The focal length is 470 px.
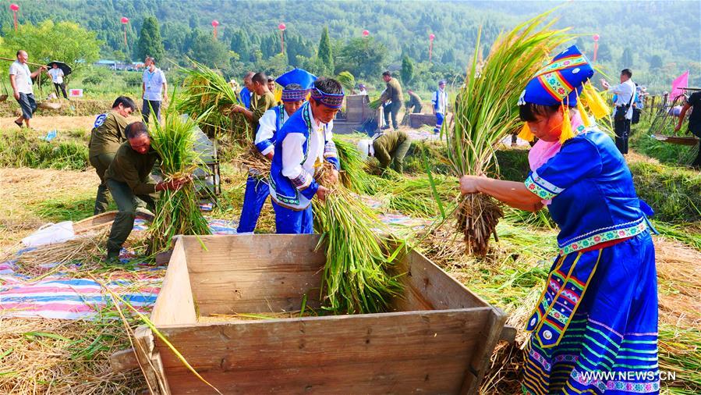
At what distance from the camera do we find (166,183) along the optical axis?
353 cm

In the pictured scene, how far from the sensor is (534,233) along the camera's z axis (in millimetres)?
4277

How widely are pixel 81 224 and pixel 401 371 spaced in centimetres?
379

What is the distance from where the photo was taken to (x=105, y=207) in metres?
5.32

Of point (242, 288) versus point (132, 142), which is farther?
point (132, 142)

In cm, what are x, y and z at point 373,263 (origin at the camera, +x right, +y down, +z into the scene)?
(13, 36, 257)

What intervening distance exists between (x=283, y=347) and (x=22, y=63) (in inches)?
382

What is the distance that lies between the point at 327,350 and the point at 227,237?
1.13m

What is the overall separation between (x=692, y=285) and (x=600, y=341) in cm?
240

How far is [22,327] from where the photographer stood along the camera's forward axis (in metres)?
2.75

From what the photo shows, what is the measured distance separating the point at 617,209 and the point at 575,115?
1.21 feet

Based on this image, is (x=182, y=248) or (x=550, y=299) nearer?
(x=550, y=299)

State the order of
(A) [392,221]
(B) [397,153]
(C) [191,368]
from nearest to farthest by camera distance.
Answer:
(C) [191,368], (A) [392,221], (B) [397,153]

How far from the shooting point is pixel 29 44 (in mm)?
33719

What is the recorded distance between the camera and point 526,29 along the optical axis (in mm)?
2248

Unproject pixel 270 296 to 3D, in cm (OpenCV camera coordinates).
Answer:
(-48, 59, 279)

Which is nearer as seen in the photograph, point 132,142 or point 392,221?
point 132,142

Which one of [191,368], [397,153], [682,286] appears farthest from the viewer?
[397,153]

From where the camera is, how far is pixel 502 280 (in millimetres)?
3148

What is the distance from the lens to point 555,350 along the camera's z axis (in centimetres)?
175

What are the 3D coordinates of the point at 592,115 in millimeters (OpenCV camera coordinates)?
(982, -334, 1893)

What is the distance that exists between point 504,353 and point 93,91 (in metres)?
28.0

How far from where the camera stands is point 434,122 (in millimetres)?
13898
